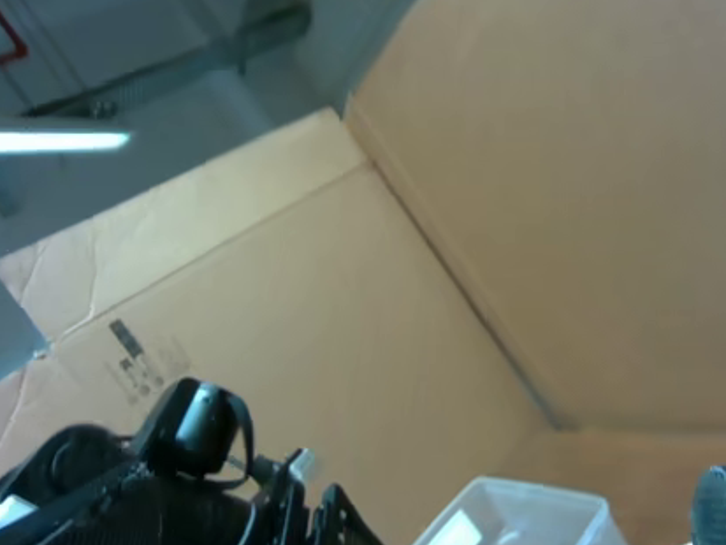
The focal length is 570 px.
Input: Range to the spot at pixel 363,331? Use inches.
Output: Around 41.6 in
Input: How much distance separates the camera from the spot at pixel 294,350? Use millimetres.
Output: Around 1008 mm
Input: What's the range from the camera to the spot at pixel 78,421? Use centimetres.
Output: Around 87.3 cm
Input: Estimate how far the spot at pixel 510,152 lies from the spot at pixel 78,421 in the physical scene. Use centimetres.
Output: Around 74.1 cm
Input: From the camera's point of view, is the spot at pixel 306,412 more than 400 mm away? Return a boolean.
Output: True
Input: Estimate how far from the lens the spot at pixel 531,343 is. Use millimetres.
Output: Around 1012 mm
